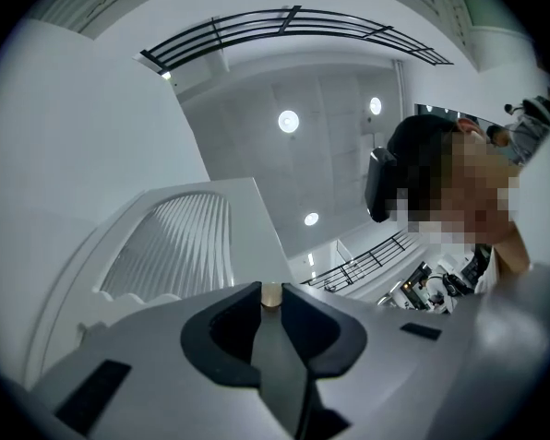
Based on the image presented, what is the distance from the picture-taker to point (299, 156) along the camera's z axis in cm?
440.9

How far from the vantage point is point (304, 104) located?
3449 millimetres

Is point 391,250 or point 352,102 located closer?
point 352,102

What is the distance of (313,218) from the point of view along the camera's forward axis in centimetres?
466.9

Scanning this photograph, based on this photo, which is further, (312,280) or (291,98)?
(312,280)

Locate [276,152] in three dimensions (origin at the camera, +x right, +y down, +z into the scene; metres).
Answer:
(0.058, -2.161, 4.195)

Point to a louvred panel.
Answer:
[179, 240]

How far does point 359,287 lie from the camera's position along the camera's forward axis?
3735 mm

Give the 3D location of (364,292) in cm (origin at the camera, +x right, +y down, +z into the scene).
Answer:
(275.1, 222.8, 360.8)

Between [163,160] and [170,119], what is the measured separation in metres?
0.662

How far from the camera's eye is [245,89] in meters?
2.879

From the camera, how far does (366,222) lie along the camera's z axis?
20.558ft

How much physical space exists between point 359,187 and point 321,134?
2.949 meters

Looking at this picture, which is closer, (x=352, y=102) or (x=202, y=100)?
(x=202, y=100)

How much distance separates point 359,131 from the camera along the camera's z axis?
417.9 cm

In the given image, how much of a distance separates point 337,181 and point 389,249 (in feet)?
10.913

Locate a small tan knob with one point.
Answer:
[269, 295]

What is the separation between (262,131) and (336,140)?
2.592 meters

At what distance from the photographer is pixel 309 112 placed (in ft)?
11.897
